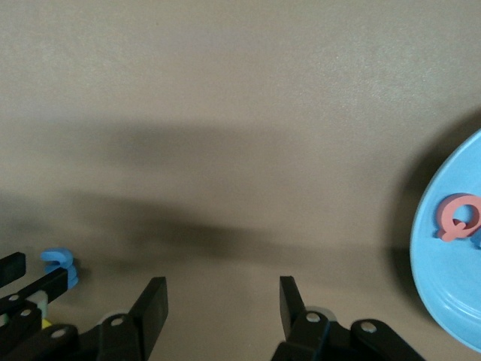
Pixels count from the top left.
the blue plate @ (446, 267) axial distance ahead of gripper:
5.2 cm
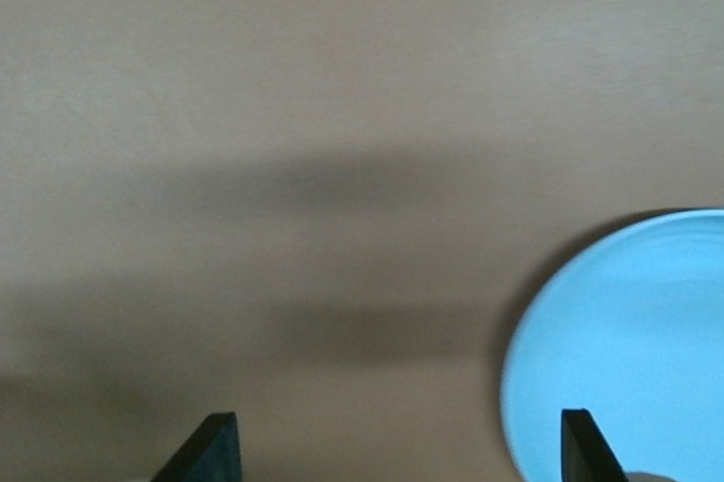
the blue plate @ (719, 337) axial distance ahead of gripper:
12.2 cm
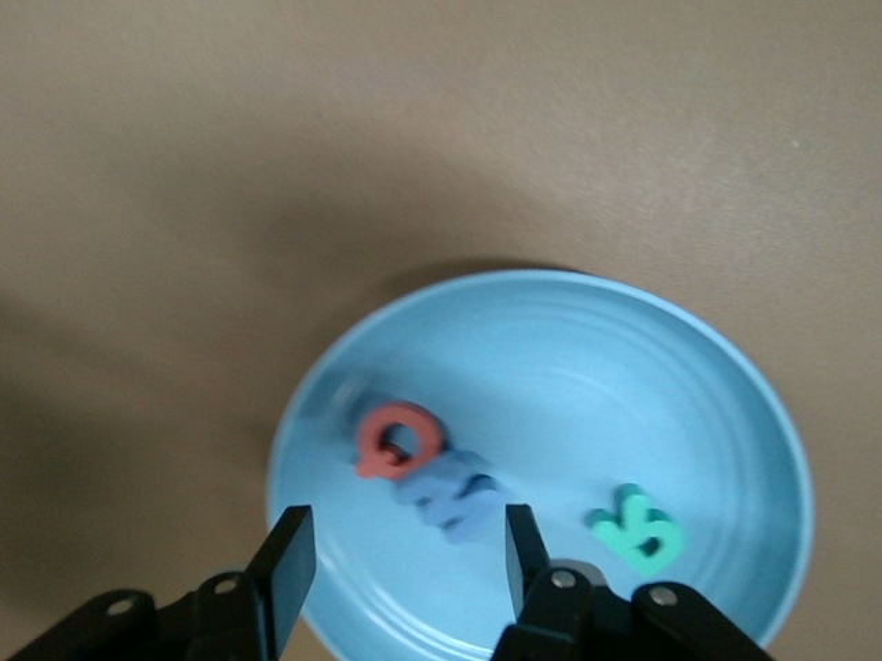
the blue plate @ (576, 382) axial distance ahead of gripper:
4.1 cm
